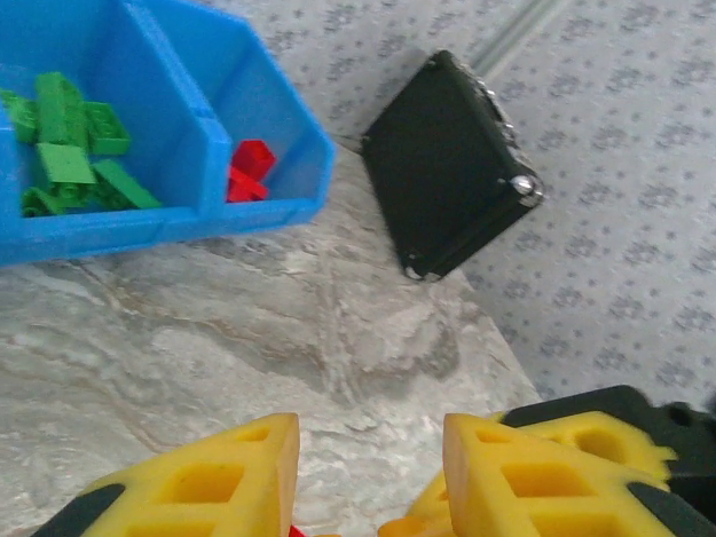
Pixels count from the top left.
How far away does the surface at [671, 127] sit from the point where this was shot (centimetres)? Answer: ~62.6 centimetres
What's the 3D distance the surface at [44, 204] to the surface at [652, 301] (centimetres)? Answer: ~74.6 centimetres
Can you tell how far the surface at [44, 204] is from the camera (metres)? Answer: ~0.332 metres
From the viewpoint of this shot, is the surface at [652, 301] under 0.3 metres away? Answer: nope
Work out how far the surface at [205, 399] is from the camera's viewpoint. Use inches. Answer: ~14.0 inches
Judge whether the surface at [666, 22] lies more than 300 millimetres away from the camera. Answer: yep
